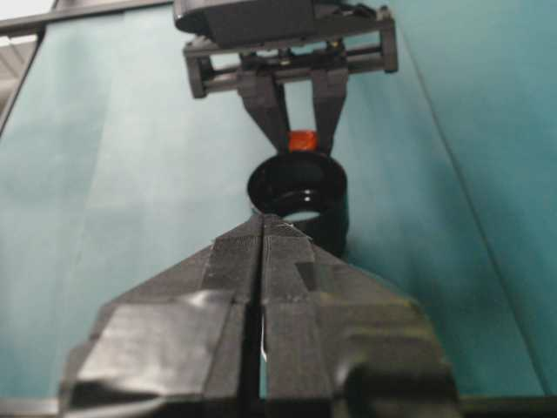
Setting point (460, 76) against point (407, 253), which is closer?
point (407, 253)

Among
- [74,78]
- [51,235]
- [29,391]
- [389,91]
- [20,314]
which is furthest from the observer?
[74,78]

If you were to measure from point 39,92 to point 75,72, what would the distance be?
0.167ft

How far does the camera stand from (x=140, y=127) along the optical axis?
0.578m

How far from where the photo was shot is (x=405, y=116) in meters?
0.538

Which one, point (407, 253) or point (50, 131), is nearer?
point (407, 253)

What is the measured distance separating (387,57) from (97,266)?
283 millimetres

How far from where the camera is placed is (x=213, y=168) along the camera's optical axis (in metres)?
0.520

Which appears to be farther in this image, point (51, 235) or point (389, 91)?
point (389, 91)

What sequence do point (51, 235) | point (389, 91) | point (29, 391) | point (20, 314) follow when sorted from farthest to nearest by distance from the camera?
1. point (389, 91)
2. point (51, 235)
3. point (20, 314)
4. point (29, 391)

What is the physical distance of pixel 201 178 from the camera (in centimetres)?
51.2

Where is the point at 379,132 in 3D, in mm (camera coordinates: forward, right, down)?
(525, 87, -98)

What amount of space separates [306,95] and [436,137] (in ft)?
0.492

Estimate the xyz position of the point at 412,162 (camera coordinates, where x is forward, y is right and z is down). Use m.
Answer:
(0.493, 0.111, -0.065)

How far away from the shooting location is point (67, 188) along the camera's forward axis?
0.526 meters

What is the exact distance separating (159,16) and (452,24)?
15.32 inches

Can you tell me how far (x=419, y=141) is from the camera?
1.676 ft

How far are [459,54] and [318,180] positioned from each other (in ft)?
0.964

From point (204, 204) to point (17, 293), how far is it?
171 millimetres

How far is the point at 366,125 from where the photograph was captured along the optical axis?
535mm

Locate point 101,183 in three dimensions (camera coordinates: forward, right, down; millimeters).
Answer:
(524, -182, -50)

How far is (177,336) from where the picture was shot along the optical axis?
6.2cm

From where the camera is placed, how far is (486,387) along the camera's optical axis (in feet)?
1.137
